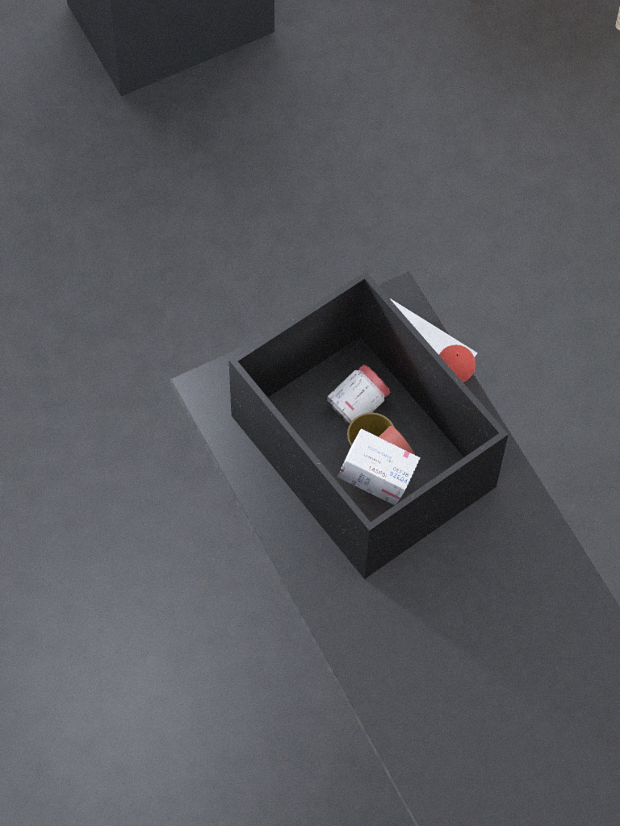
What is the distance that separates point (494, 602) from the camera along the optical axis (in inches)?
146.23

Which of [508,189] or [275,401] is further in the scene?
[508,189]

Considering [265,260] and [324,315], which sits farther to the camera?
[265,260]

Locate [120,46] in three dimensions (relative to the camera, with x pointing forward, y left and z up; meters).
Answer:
(5.011, 0.449, 0.869)

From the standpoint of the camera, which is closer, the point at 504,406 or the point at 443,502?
the point at 443,502

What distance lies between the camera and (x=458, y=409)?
3.716 meters

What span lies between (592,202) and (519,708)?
1.792 meters

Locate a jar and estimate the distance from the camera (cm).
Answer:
(358,394), 379.3 cm

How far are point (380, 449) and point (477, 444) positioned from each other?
0.215 meters

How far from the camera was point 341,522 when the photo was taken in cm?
364.4

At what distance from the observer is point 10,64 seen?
17.151ft

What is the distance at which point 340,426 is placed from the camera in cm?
385.8

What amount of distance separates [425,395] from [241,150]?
1483 millimetres

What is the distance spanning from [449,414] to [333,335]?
264 mm

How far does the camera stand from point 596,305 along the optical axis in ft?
16.235

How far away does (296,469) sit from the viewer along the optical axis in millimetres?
3696

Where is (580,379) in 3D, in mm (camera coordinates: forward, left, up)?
(4861, -623, 77)

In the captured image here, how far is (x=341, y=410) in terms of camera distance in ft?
12.447
